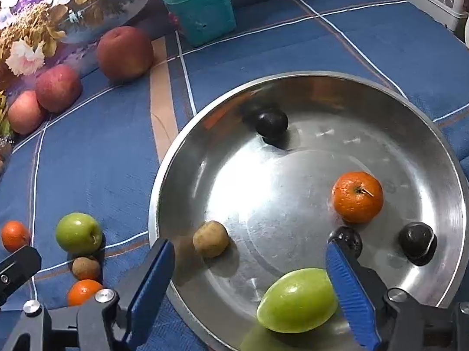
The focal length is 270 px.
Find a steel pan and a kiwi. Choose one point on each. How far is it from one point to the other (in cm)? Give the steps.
Steel pan: pixel (454, 179), depth ≈ 15.2 cm
Kiwi: pixel (210, 238), depth ≈ 17.8 cm
Offset in the image plane ≈ 18.0 cm
Depth offset = 17.8 - 15.2 = 2.6 cm
Distance = √(offset in the image plane² + depth offset²) = √(18.0² + 2.6²) = 18.2 cm
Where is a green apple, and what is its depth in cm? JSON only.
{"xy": [297, 301], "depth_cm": 13.5}
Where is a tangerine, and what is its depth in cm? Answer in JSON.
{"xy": [357, 197], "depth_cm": 16.3}
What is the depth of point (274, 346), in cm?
14.0
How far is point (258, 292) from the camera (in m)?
0.173
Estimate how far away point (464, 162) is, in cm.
18.3
